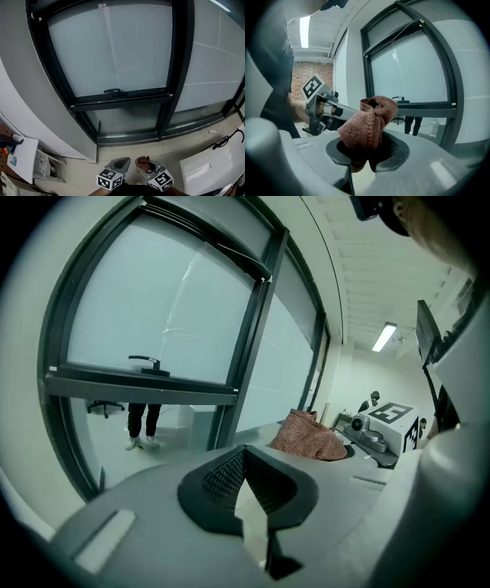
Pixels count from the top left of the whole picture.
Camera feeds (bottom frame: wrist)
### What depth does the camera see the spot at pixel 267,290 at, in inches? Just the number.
25

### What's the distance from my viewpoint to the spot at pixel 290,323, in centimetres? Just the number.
109

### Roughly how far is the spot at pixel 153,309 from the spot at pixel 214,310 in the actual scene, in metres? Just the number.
0.30

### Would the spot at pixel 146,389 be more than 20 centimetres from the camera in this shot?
yes

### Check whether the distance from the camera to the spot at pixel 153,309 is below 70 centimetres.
yes

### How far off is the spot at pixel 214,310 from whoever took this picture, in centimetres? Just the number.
53

